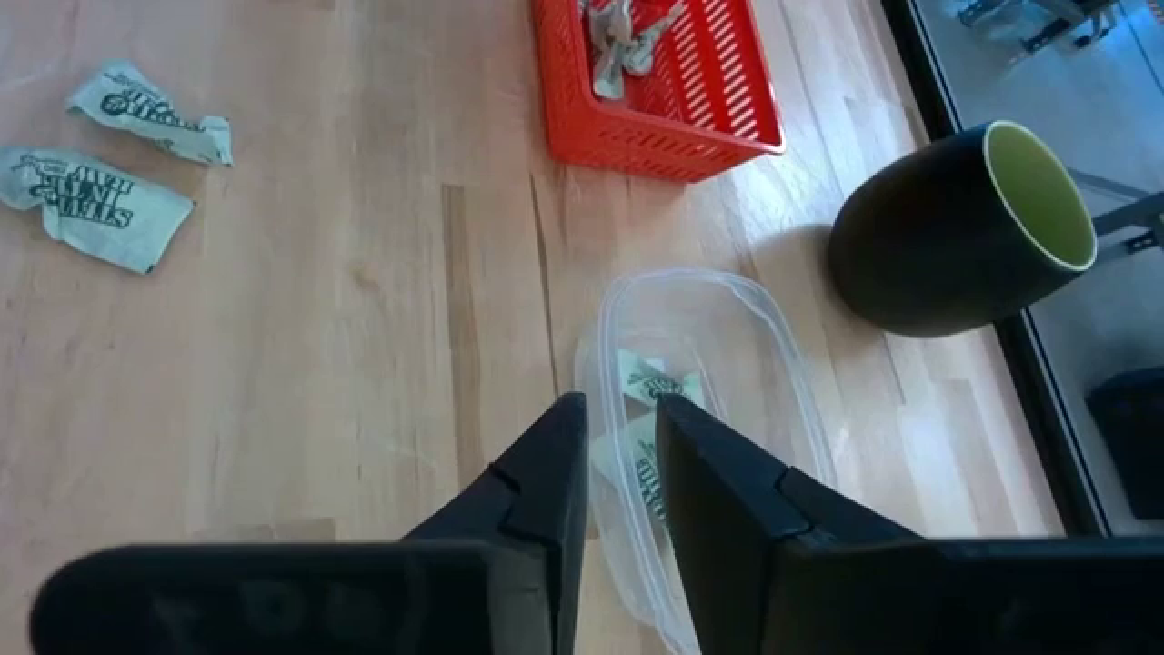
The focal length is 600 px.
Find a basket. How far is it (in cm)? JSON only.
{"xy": [719, 113], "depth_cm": 31.9}
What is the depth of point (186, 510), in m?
0.180
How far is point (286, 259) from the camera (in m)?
0.218
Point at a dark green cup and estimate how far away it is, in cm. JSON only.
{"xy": [966, 217], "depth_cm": 27.8}
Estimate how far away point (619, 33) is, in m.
0.314
